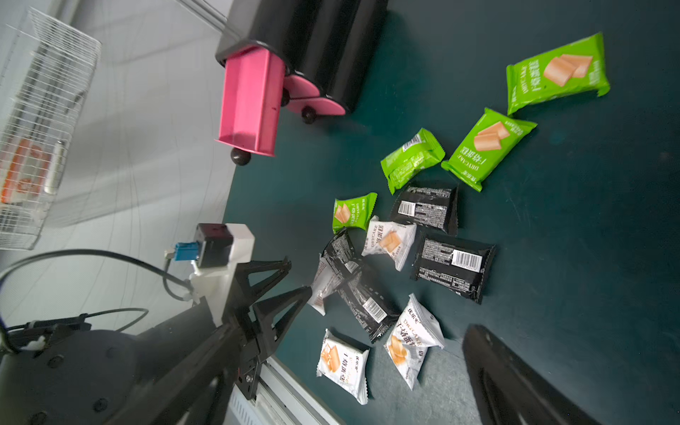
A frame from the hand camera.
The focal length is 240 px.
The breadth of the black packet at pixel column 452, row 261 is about 5.1 cm.
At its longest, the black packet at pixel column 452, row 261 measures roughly 7.5 cm.
